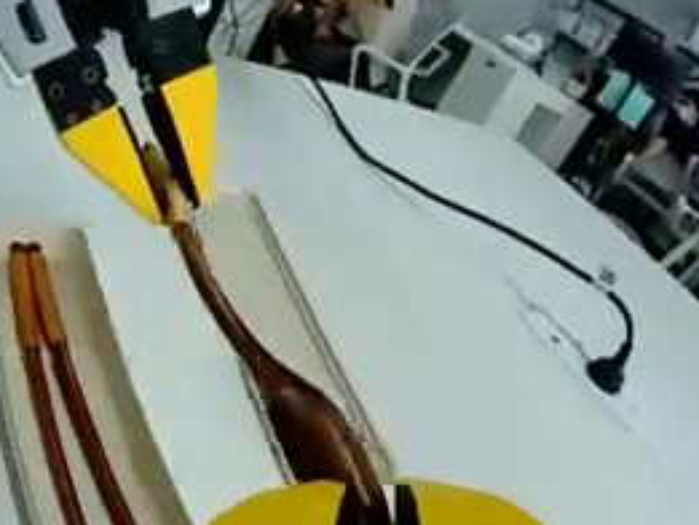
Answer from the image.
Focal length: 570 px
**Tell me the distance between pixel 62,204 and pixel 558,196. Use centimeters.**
about 80.4 centimeters

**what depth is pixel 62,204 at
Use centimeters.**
about 29.2 centimeters

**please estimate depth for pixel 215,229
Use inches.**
about 13.8 inches

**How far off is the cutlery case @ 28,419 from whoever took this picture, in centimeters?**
about 18.6 centimeters

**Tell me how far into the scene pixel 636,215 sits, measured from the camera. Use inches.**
about 142.6 inches

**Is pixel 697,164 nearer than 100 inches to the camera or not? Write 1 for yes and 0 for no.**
0

